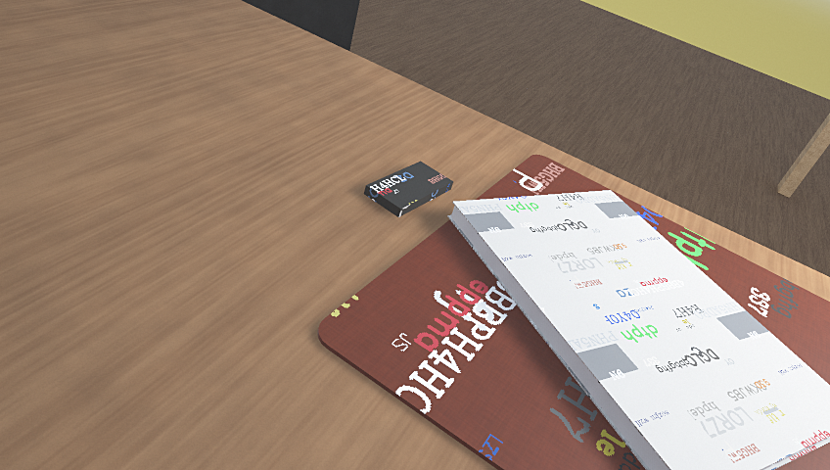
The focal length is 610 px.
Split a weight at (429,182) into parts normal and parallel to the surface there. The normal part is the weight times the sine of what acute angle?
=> roughly 90 degrees
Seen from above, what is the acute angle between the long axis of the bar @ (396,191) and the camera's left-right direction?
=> roughly 52 degrees
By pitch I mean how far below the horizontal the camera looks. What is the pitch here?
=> roughly 35 degrees
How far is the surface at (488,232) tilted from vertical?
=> roughly 90 degrees
